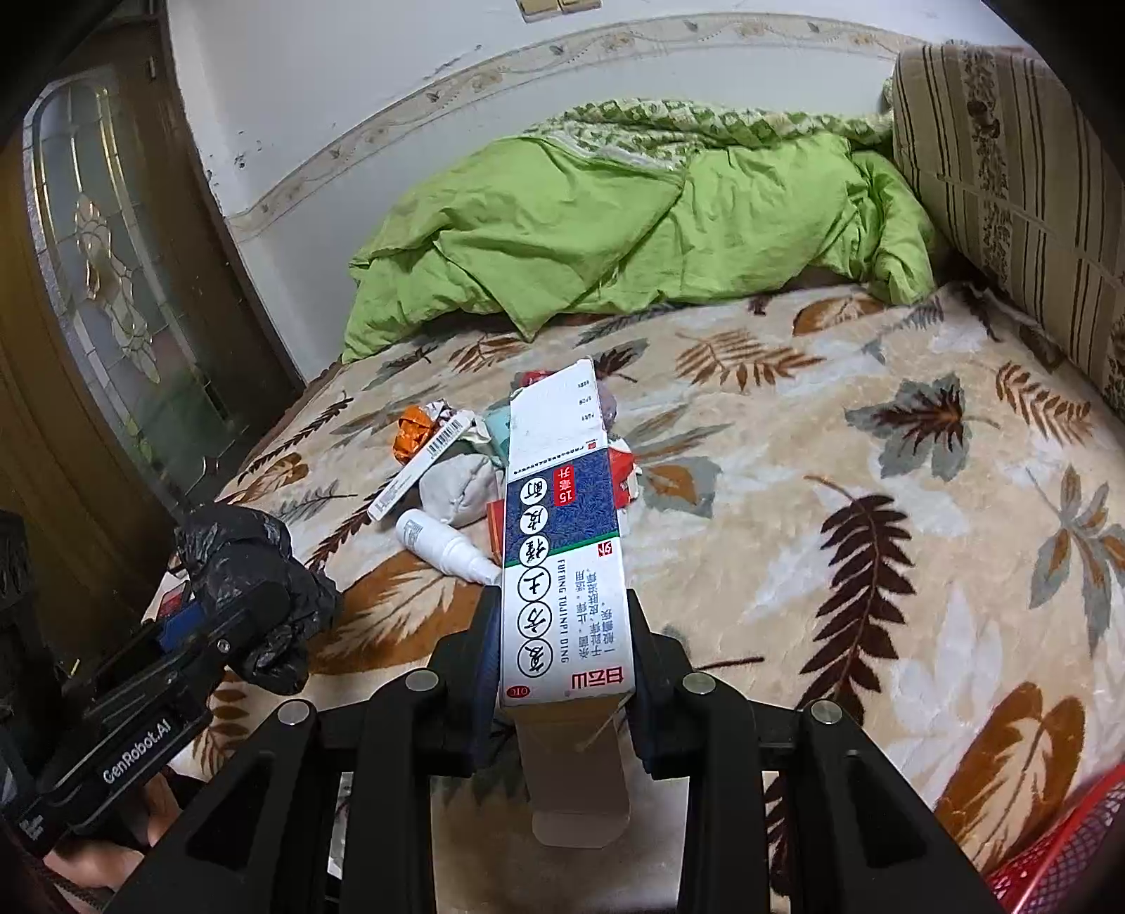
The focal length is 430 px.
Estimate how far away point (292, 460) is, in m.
0.527
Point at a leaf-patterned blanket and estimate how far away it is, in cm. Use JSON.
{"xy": [844, 528], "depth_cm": 21.1}
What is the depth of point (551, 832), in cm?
9.7
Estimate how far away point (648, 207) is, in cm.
52.4
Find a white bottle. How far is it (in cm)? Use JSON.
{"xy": [440, 538], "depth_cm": 27.8}
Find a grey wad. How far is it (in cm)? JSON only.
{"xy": [458, 489], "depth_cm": 30.2}
